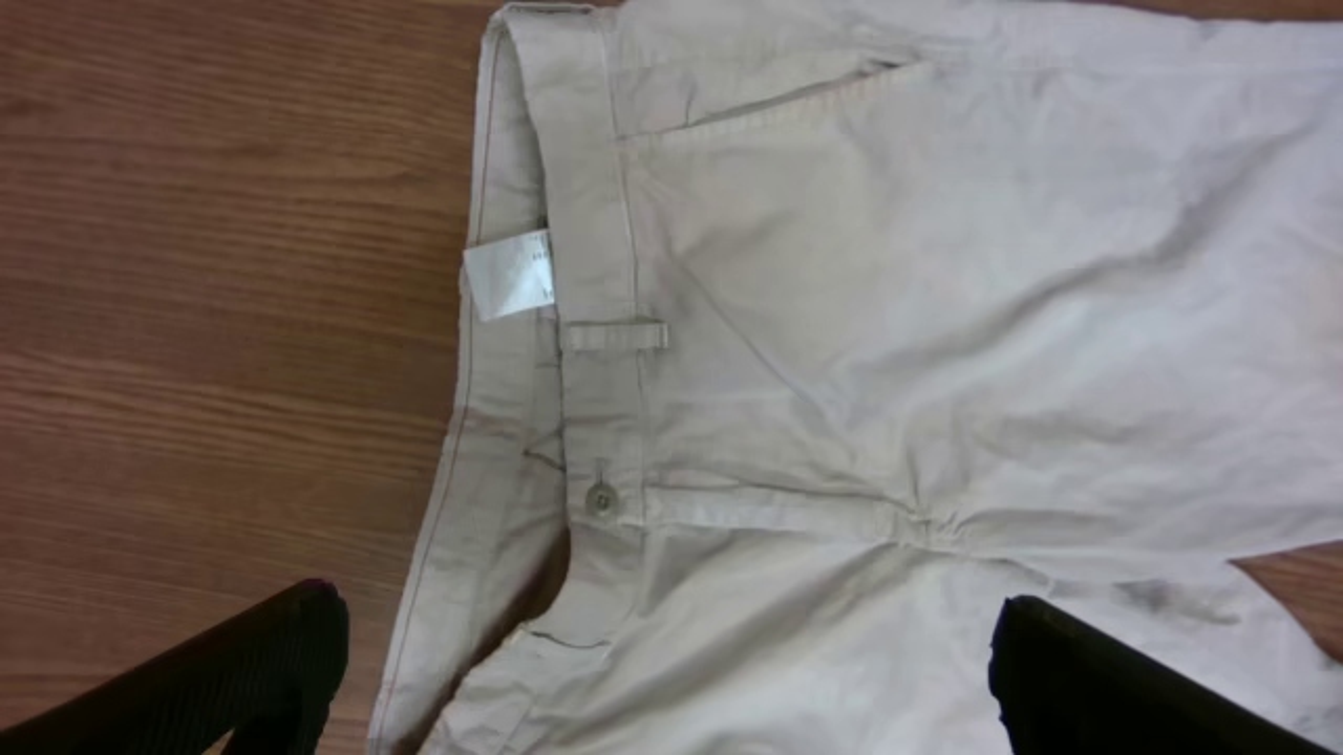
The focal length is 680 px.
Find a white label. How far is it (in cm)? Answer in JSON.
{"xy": [510, 273], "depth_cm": 34.8}
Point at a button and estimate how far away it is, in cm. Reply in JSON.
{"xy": [603, 502], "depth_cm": 36.8}
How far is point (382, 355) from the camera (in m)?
0.351
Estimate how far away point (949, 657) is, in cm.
39.3
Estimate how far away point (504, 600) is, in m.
0.372
